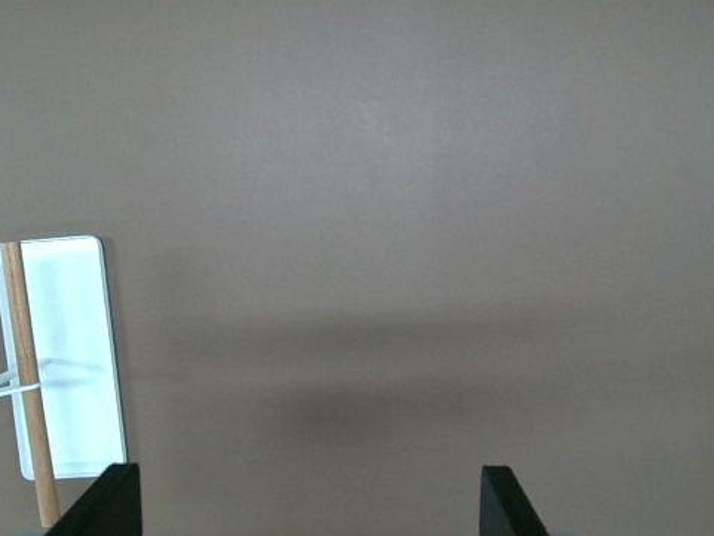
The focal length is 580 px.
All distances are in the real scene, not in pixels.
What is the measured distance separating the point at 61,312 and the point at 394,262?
1.080 feet

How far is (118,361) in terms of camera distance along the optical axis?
1.853 feet

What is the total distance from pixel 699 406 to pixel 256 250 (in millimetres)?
450

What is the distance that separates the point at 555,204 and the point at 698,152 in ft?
0.451

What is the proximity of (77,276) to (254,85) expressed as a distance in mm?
252

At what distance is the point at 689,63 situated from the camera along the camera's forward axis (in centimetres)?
51.9

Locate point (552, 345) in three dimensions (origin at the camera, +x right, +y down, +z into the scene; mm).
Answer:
(186, 73, 550)

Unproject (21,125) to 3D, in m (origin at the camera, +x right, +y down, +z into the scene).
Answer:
(-0.323, -0.137, 0.543)

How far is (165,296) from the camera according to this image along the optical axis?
556mm

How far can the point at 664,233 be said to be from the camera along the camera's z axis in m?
0.536

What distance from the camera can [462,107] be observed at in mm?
530

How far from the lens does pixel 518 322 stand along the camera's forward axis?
0.549 meters

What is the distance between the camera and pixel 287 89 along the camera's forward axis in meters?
0.532

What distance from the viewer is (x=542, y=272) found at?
54.3 cm

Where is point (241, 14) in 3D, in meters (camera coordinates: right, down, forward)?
(-0.108, -0.235, 0.526)

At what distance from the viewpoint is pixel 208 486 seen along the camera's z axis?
0.575 metres

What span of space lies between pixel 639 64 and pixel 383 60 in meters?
0.233

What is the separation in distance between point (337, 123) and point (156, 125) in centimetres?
17.2
